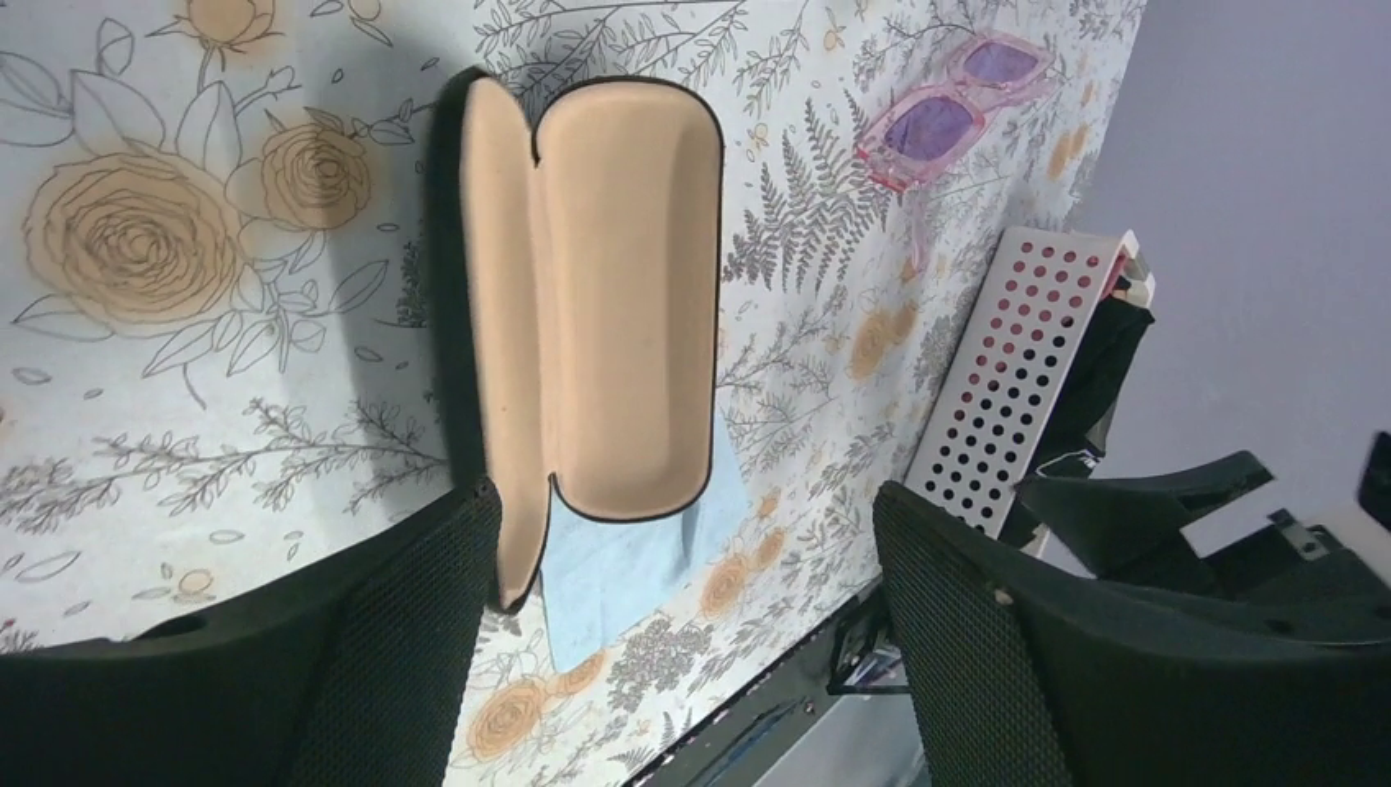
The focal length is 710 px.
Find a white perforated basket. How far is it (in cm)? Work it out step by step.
Pixel: (1007, 369)
Endpoints: (961, 337), (1063, 387)
Span in the image = sqrt((1063 - 961)^2 + (387 - 337)^2) = 114 px
Physical span: about 8.1 cm
Depth = focal length * physical span / span in the image = 710 * 8.1 / 114 = 50.4 cm
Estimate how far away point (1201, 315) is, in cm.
67.5
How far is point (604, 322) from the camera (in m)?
0.25
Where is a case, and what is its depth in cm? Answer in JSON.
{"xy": [607, 295], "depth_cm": 24.1}
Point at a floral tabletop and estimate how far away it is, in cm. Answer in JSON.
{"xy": [199, 379], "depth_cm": 17.4}
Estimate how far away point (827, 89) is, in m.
0.32
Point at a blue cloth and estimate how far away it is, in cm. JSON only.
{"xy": [630, 579], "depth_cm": 33.9}
